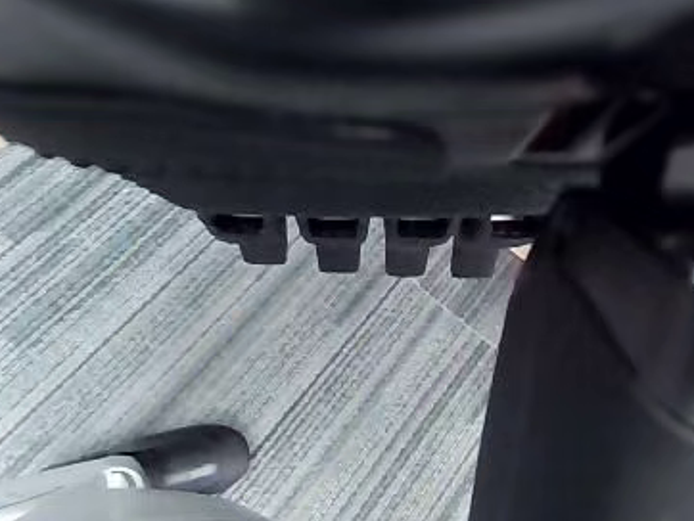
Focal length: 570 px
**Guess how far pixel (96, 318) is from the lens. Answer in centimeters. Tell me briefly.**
The estimated depth of pixel (96, 318) from the camera is 57.6 centimeters.

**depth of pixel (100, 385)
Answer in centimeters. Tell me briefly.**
Pixel (100, 385) is at a depth of 55.7 centimeters.

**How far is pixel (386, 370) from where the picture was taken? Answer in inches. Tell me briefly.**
Pixel (386, 370) appears at a camera distance of 23.7 inches.

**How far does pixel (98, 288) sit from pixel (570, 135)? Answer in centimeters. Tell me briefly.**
The segment joining pixel (570, 135) and pixel (98, 288) has a length of 60.0 centimeters.

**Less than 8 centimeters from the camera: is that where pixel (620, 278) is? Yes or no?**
yes

